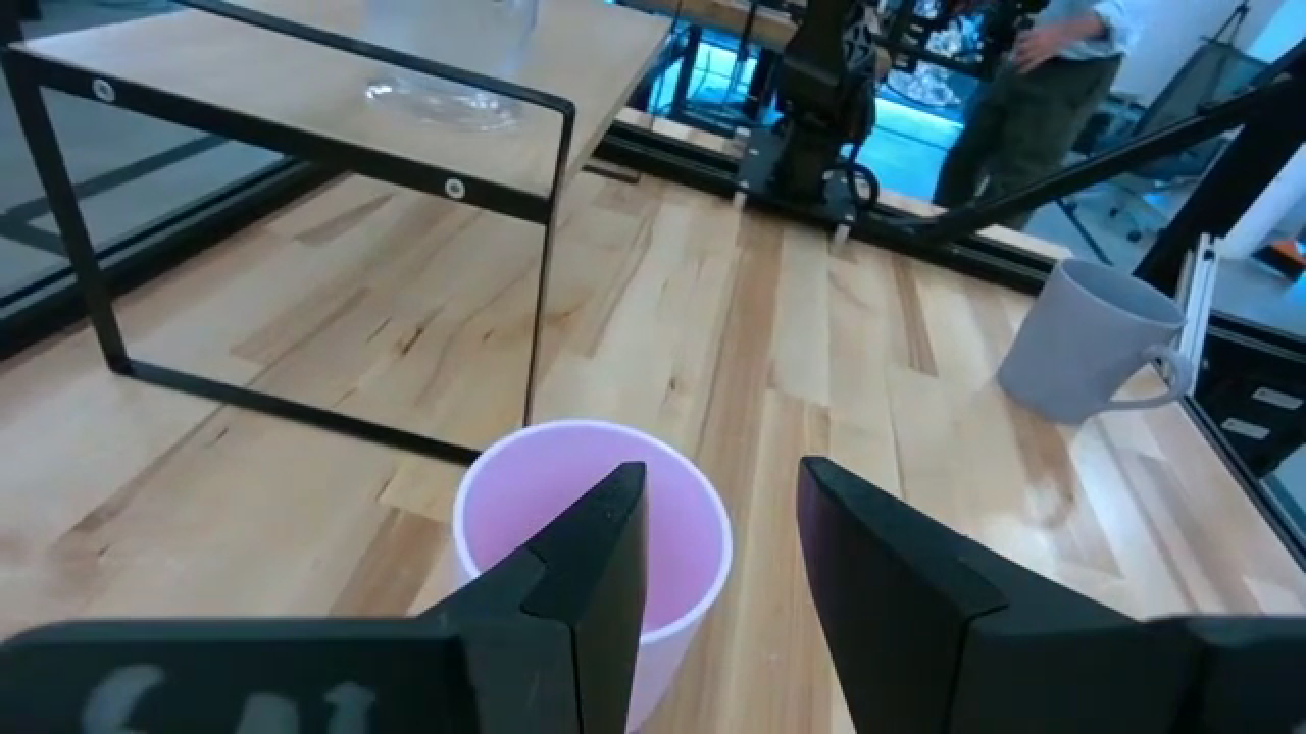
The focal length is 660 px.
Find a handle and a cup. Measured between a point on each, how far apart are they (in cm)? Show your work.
Handle: pixel (1180, 374), depth ≈ 44.3 cm
Cup: pixel (1104, 323), depth ≈ 44.3 cm
Difference across the image ≈ 6.2 cm
Depth difference = 44.3 − 44.3 = 0.0 cm
Straight-line distance = √(difference across the image² + depth difference²) = √(6.2² + 0.0²) = 6.2 cm
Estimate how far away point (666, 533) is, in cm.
24.9
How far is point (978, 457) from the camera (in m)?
0.441
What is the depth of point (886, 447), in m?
0.425
